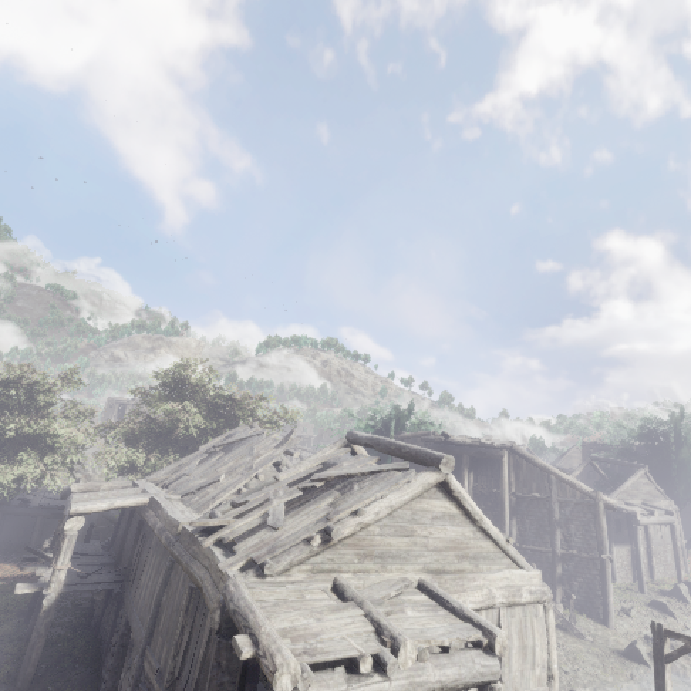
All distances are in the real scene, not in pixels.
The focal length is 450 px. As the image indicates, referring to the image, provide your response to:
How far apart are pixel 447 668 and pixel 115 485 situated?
1644cm

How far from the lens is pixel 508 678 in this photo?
11003mm

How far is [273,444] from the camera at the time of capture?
58.1 feet

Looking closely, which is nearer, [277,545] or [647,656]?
[277,545]

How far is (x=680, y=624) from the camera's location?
82.4 feet

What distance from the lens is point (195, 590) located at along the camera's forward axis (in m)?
9.69

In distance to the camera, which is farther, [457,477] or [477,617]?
[457,477]

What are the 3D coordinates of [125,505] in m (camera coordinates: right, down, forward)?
(-7.51, 5.62, 15.55)

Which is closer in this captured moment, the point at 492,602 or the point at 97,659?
the point at 492,602

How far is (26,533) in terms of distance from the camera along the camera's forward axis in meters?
31.0

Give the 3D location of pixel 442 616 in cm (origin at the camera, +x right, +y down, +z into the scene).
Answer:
(197, 554, 895)

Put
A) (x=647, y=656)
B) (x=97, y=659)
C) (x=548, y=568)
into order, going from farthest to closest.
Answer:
(x=548, y=568), (x=647, y=656), (x=97, y=659)

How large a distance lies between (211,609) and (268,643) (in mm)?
2444

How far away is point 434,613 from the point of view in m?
9.00

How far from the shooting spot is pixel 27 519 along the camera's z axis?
31.2m

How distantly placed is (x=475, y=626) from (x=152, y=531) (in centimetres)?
1039

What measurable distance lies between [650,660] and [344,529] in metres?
22.0

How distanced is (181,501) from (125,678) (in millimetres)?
5559

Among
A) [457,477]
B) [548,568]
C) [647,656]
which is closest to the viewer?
[647,656]

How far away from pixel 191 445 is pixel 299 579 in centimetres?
2031

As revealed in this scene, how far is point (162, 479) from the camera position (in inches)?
784

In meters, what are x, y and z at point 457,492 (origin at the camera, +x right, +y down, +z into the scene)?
(2.74, 3.69, 10.95)

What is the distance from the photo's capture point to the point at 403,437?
29.1 m
